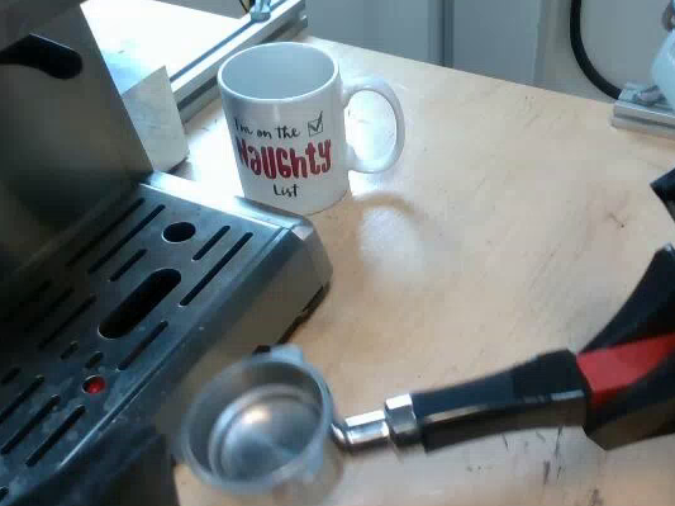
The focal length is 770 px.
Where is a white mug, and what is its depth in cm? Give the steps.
Position in the image: (290, 135)
Endpoints: (297, 44), (334, 202)
Span in the image = sqrt((334 - 297)**2 + (202 - 44)**2) = 162 px
Physical span ~ 11.3 cm
Distance = focal length * physical span / span in the image = 770 * 11.3 / 162 = 53.7 cm
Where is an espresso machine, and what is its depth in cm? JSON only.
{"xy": [143, 278], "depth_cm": 42.9}
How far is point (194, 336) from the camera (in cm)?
39.8
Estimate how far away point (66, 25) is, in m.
0.419
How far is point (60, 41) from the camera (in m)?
0.415
